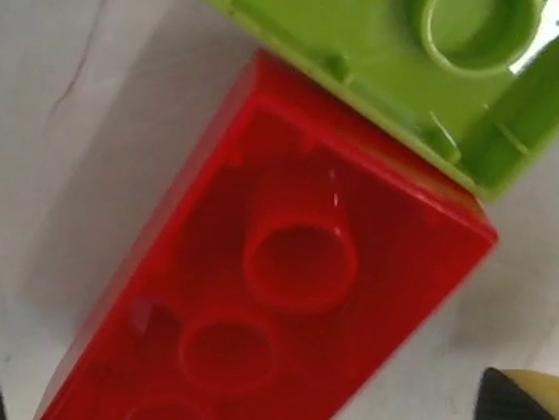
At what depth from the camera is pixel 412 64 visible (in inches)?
2.93

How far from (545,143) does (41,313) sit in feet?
0.260

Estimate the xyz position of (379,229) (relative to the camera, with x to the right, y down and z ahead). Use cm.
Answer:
(1.1, 0.2, 7.2)

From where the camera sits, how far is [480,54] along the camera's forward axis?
0.072 metres

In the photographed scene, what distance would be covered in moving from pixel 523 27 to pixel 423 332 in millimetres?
53

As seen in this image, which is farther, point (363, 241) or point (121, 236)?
point (121, 236)

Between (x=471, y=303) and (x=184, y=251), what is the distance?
2.02 inches

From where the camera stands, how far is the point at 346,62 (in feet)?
0.240

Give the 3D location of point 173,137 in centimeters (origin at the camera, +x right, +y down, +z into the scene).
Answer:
(-1.5, -1.0, 8.7)

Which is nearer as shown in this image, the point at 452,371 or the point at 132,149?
the point at 132,149

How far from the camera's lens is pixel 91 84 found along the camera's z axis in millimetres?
83

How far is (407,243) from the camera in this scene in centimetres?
7.2

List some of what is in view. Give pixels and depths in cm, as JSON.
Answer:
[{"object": "red brick", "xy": [260, 294], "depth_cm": 7.5}]

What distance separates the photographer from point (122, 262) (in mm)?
97

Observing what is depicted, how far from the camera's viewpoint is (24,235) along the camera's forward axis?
94mm

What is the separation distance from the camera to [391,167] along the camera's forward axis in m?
0.067
